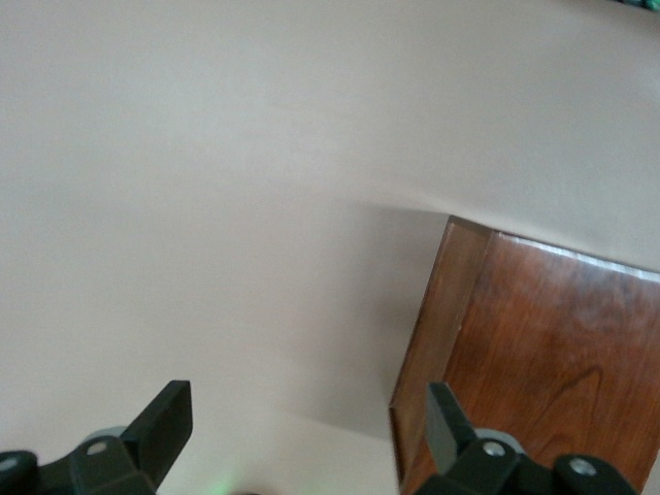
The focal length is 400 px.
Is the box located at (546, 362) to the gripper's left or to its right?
Right
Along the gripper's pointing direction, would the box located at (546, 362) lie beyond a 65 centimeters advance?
No
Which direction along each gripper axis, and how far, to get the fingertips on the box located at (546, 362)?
Right 24.4 centimeters, down 8.3 centimeters, forward 26.7 centimeters
